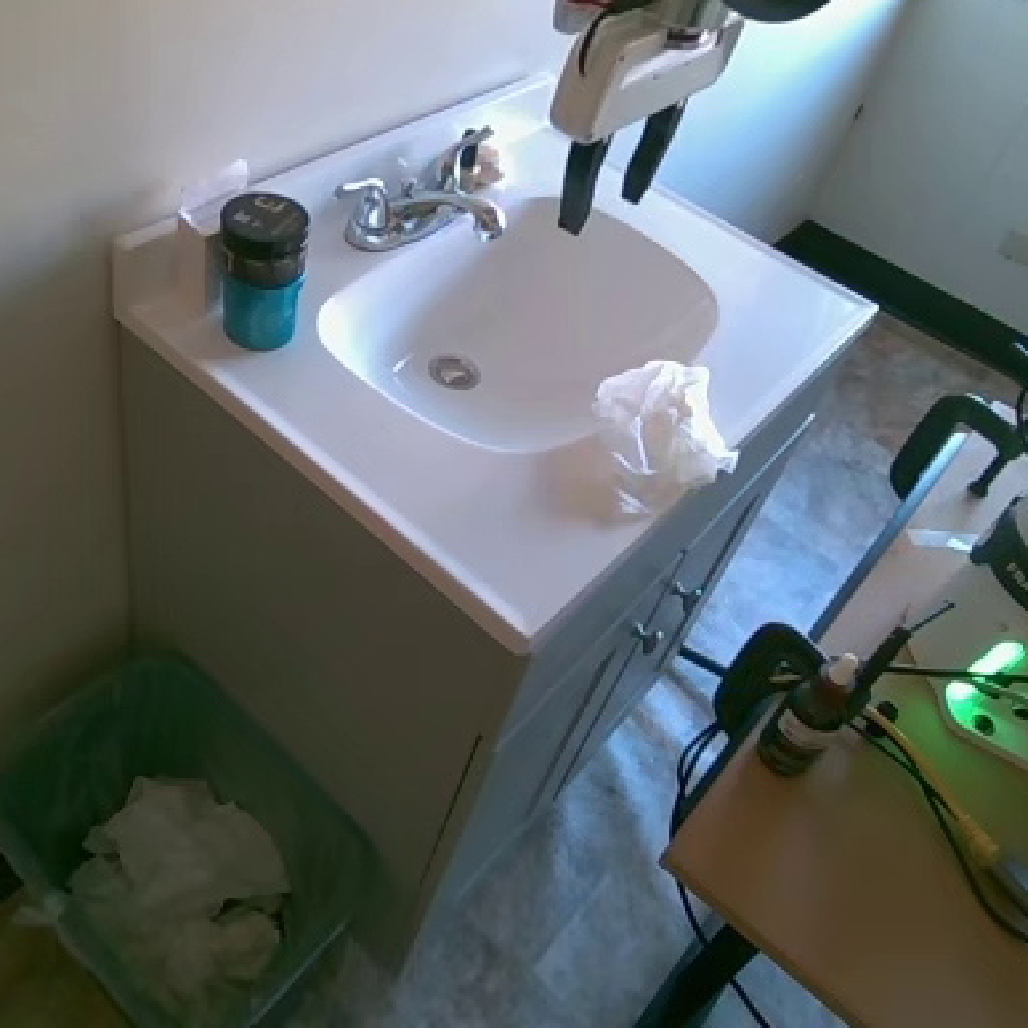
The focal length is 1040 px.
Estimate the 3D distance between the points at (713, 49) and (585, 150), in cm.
13.4
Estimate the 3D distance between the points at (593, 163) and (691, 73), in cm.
10.9
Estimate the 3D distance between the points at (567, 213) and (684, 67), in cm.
13.6
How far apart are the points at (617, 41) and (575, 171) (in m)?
0.119
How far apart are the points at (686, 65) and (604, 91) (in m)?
0.113
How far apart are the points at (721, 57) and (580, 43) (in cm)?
17.5
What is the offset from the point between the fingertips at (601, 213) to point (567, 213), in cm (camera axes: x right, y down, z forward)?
-3.5, 0.6, -3.7
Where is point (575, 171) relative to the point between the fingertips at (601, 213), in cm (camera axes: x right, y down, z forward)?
-3.5, -2.1, -6.8
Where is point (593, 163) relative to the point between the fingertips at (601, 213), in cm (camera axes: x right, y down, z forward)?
-2.5, -2.3, -8.6
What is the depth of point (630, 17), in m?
0.704
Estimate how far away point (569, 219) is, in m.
0.820
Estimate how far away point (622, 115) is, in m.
0.743
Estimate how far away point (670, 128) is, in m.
0.835
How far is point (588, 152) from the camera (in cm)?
76.8
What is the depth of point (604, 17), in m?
0.680
